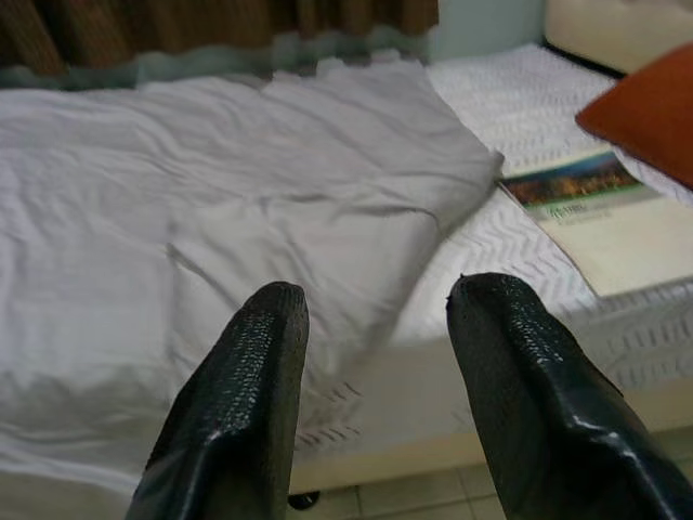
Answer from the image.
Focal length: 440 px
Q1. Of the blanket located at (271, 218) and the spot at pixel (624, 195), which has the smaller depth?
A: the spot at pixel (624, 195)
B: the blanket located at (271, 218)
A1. B

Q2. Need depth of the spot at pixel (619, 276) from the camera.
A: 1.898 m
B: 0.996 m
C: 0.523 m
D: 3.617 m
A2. C

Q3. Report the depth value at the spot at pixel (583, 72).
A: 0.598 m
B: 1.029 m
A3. B

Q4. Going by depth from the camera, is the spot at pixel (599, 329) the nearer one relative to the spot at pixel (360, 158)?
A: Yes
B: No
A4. A

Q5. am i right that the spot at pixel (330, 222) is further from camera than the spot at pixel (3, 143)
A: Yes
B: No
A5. B

